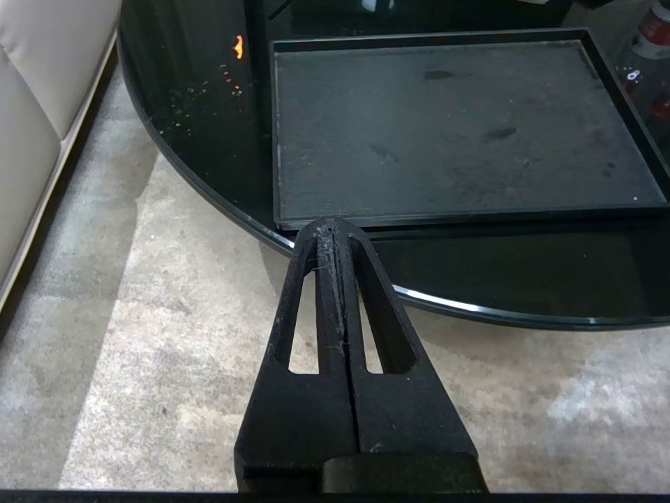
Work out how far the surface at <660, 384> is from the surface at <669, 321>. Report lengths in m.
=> 0.545 m.
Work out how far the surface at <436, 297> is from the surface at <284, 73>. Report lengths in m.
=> 0.299 m.
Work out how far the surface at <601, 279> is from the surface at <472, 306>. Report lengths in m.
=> 0.115 m.
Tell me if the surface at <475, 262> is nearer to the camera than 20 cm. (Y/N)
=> N.
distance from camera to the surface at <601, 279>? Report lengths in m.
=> 0.401 m.
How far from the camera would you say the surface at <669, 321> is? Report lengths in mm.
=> 390 mm.
